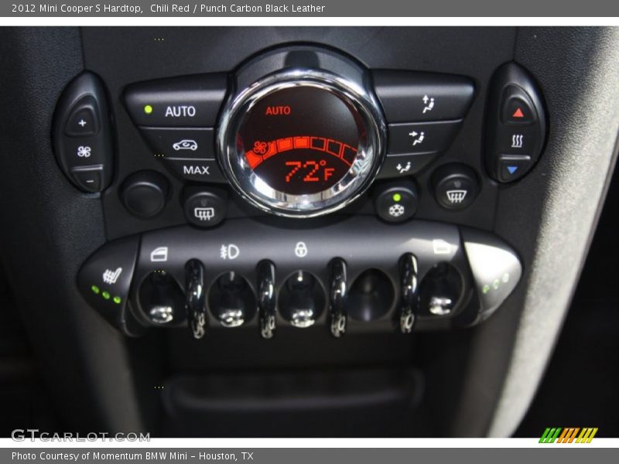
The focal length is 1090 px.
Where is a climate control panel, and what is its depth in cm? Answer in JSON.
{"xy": [301, 192], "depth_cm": 55.1}
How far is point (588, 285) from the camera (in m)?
0.676
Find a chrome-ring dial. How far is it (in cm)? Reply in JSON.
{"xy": [285, 152], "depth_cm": 53.9}
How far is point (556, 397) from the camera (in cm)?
72.8
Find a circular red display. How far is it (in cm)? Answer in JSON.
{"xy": [299, 140], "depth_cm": 53.4}
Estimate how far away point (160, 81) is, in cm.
52.4
